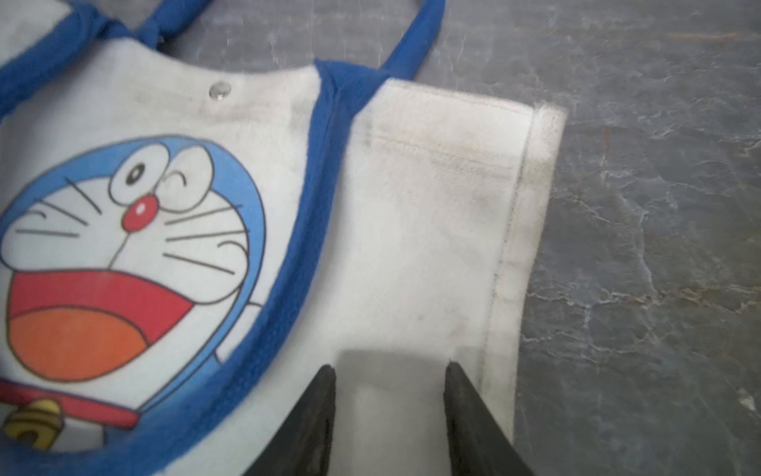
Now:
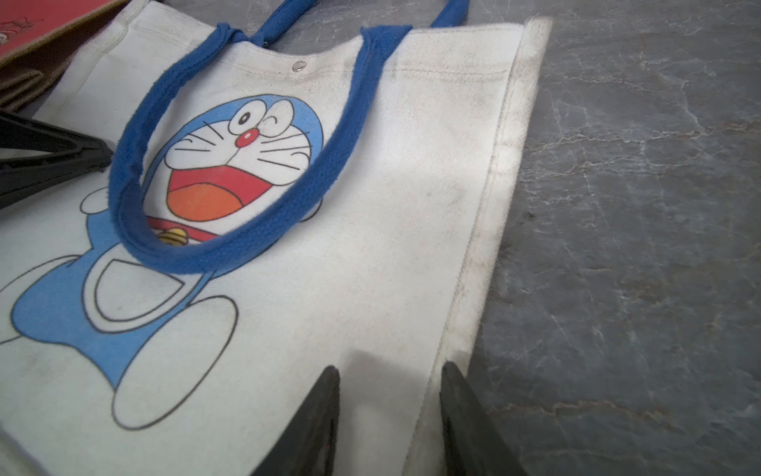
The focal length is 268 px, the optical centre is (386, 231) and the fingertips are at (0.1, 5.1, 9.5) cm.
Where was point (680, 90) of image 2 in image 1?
[638, 226]
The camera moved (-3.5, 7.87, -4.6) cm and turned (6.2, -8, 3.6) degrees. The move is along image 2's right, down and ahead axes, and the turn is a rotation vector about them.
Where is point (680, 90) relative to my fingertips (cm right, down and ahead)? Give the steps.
Match in image 1: (638, 226)
Lens distortion: small
Corrected for the turn = (638, 226) rotated by (-6.2, 8, -3.6) degrees = (720, 237)
Disparity in y = 237 − 90 = 147 px
Pixels from centre = 237 − 231 = 6 px
Depth = (focal length × move down − pixels from centre × move ahead) ÷ disparity = (268 × 7.87 − 6 × (-4.6)) ÷ 147 = (2109.16 − (-27.6)) ÷ 147 = 2136.76 ÷ 147 = 14.5 cm
Right of the camera ≈ 16.0 cm
Down from the camera ≈ -7.2 cm
From the fingertips = (right, down, depth) − fingertips = (16.0, -7.2, 14.5) − (0.1, 5.1, 9.5) = (15.9, -12.3, 5.0) cm
If I closed now, would that point be between the fingertips? no
